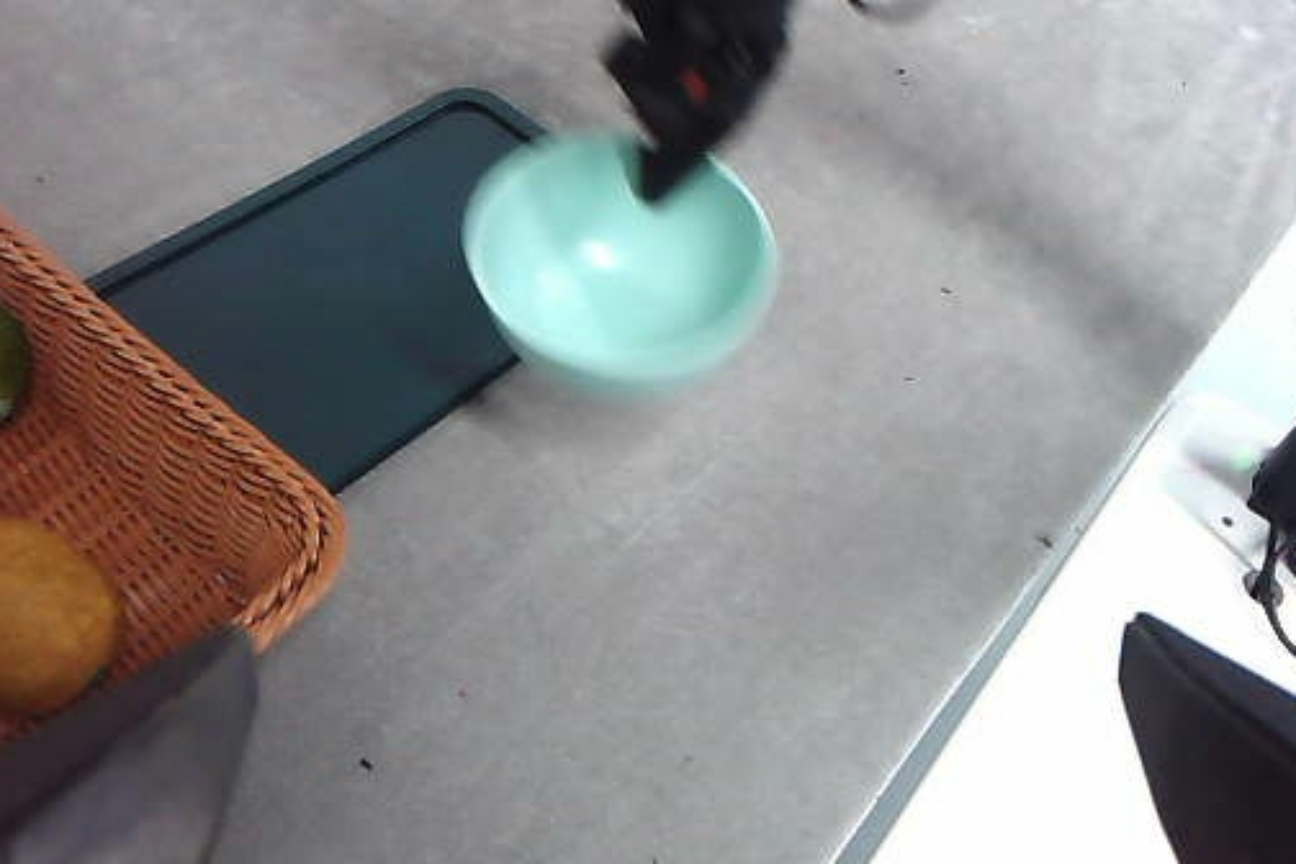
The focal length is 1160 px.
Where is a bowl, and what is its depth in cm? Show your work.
Pixel: (621, 255)
Endpoints: (463, 216), (767, 305)
Size in pixels = sqrt((767 - 463)^2 + (305 - 216)^2) = 317 px
Actual size ≈ 13.6 cm
Distance from the camera = focal length * actual size / size in pixels = 1160 * 13.6 / 317 = 49.8 cm
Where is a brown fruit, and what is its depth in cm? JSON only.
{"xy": [14, 613], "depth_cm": 39.4}
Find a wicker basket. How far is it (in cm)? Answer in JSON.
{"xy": [186, 500], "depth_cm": 46.0}
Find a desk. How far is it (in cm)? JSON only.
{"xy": [878, 525], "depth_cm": 54.5}
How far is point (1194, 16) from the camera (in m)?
0.894
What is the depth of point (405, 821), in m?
0.426
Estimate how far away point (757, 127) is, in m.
0.716
